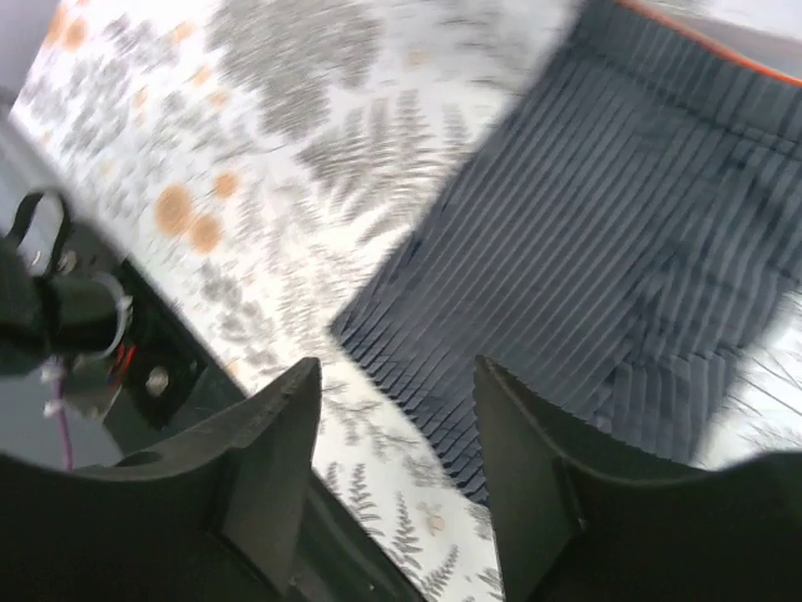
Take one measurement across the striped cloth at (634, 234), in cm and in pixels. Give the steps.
Real size ≈ 25.0 cm
Opposite edges: (449, 470), (764, 70)
Size in pixels = √((764 - 449)² + (470 - 70)²) = 509 px
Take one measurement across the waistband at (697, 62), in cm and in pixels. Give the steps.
Real size ≈ 3.5 cm
Opposite edges: (675, 105), (709, 39)
Size in pixels = √((709 - 675)² + (105 - 39)²) = 74 px
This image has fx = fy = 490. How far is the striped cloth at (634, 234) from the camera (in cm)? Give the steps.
Depth = focal length · real size / size in pixels = 490 · 25.0 / 509 = 24.1 cm
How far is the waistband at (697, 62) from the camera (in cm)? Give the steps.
Depth = focal length · real size / size in pixels = 490 · 3.5 / 74 = 23.2 cm
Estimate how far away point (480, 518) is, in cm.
26.9
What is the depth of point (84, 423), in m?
0.415
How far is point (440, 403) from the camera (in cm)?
28.2
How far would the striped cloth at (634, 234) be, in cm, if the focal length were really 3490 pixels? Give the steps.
Depth = focal length · real size / size in pixels = 3490 · 25.0 / 509 = 171.4 cm
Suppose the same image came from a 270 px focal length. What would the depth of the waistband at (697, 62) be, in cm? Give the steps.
Depth = focal length · real size / size in pixels = 270 · 3.5 / 74 = 12.8 cm
